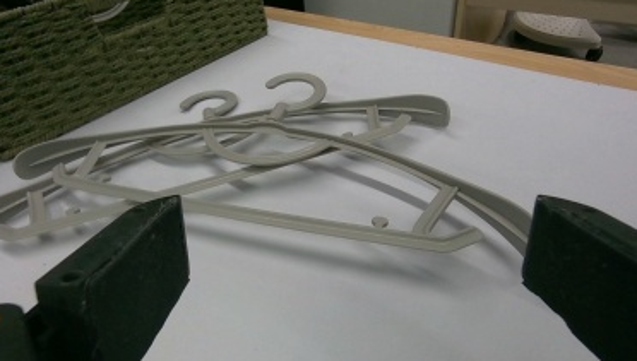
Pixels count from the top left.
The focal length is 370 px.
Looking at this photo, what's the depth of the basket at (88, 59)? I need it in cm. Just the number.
39.7
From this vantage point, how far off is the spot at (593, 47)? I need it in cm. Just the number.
157.9
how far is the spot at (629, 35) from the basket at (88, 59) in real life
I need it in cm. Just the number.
219.0
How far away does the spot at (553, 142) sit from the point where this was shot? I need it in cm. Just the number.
31.0
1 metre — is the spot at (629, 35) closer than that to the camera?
No.
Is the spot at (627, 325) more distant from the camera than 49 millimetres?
Yes.
